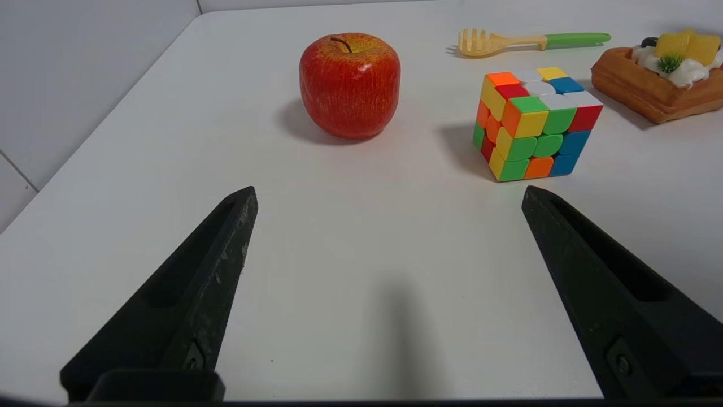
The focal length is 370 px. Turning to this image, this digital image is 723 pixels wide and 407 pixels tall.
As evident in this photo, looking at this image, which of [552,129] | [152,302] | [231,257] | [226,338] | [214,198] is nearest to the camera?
[152,302]

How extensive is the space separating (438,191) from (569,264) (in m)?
0.18

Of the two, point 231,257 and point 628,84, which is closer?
point 231,257

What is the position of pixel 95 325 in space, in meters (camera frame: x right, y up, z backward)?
(-0.166, -0.079, -0.228)

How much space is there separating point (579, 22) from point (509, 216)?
42.5 cm

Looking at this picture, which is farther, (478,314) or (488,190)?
(488,190)

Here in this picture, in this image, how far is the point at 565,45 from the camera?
18.05 inches

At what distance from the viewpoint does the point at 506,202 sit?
0.28 meters

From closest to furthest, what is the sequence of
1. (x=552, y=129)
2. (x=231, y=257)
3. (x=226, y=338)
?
(x=231, y=257), (x=226, y=338), (x=552, y=129)

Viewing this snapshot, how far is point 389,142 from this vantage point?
341 millimetres

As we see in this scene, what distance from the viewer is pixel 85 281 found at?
0.826 ft

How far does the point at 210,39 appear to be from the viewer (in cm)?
54.7

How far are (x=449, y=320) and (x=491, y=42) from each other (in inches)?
14.37

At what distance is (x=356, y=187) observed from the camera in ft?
0.99

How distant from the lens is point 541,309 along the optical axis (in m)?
0.22

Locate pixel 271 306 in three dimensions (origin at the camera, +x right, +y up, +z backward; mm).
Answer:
(-55, -67, -231)

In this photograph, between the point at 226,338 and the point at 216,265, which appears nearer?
the point at 216,265

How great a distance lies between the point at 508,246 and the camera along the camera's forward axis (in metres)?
0.25

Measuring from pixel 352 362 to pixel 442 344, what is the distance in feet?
0.17

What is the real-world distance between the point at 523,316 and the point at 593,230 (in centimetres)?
12.4

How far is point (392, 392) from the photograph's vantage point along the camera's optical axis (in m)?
0.19

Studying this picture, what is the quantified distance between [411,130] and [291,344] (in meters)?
0.23

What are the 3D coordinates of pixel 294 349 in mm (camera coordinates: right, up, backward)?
(-37, -87, -212)
